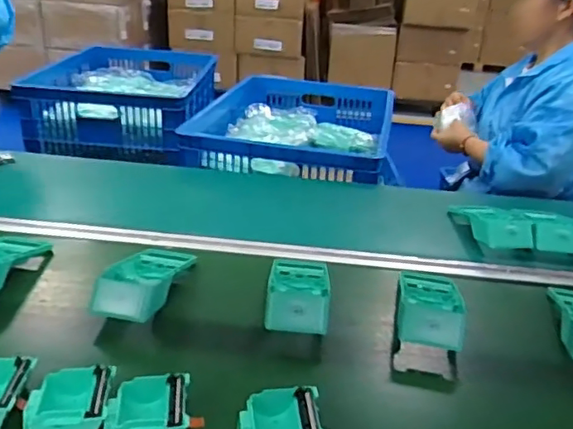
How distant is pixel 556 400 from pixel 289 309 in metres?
0.398

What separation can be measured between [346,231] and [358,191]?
0.326ft

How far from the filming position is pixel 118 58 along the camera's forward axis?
2442 millimetres

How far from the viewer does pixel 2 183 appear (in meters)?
1.178

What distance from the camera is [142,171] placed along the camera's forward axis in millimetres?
1654

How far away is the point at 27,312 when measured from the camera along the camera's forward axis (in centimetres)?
77.1

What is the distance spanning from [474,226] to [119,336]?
2.199 feet

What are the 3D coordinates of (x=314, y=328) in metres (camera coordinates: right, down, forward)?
(0.035, 0.144, 0.713)

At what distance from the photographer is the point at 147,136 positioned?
5.682ft

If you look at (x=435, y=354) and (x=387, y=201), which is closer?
(x=435, y=354)

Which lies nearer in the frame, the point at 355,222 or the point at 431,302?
the point at 431,302

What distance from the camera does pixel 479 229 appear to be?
3.403 feet

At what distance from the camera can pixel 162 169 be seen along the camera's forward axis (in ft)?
5.354

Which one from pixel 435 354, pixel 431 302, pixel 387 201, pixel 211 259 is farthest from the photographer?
pixel 387 201

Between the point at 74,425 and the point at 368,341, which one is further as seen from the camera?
the point at 368,341

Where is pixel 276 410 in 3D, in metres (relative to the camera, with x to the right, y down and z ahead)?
(-0.010, 0.204, 0.585)

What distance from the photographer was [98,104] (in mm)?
1721

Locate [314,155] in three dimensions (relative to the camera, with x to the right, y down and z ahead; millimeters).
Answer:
(66, -140, 1351)

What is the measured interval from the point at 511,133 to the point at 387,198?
45.9 centimetres

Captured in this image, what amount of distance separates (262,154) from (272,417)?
0.861 m

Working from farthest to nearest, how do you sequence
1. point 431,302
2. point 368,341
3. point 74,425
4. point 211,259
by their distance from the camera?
1. point 368,341
2. point 211,259
3. point 431,302
4. point 74,425

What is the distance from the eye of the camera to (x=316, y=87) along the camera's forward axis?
6.618 ft

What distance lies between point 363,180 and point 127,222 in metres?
0.755
